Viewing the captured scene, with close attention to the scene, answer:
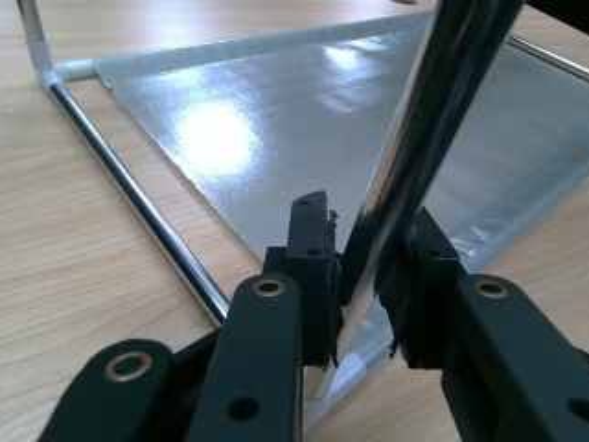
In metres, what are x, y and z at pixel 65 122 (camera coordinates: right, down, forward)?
(-0.134, -0.058, 0.240)

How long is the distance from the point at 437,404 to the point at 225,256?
4.25 inches

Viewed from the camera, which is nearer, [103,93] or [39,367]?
[39,367]

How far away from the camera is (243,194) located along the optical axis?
21.8 centimetres

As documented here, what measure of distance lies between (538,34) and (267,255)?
0.594 metres

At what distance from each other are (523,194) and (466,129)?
74 millimetres

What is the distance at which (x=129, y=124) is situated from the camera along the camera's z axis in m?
0.247

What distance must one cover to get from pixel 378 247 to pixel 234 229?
124 millimetres

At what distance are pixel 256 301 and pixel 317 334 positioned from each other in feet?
0.058

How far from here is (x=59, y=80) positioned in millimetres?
268

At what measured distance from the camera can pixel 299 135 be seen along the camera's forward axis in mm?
265

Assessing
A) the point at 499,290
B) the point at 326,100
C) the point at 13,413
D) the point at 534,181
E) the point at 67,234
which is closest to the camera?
the point at 499,290

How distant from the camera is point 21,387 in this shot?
0.449 feet

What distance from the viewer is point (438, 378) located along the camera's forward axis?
0.514 ft

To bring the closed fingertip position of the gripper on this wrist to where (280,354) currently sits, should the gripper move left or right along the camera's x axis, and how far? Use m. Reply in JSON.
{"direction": "left", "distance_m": 0.018}

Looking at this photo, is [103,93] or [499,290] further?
[103,93]

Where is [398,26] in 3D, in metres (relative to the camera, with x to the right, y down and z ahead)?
(0.117, -0.219, 0.443)

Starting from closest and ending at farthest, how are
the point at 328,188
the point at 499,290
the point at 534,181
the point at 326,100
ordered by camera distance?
the point at 499,290
the point at 328,188
the point at 534,181
the point at 326,100

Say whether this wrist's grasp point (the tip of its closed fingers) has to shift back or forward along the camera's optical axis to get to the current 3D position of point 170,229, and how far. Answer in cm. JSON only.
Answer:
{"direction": "forward", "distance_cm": 8.1}

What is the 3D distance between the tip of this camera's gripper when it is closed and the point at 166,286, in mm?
96

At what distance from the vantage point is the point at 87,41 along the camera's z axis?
31.4 centimetres

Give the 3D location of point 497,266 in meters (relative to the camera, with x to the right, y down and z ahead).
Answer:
(0.107, 0.024, 0.205)

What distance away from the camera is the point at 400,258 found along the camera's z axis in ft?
0.284

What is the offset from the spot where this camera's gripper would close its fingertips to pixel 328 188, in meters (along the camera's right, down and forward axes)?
(0.004, -0.021, 0.121)

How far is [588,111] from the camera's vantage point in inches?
14.25

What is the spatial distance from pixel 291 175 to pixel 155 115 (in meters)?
0.099
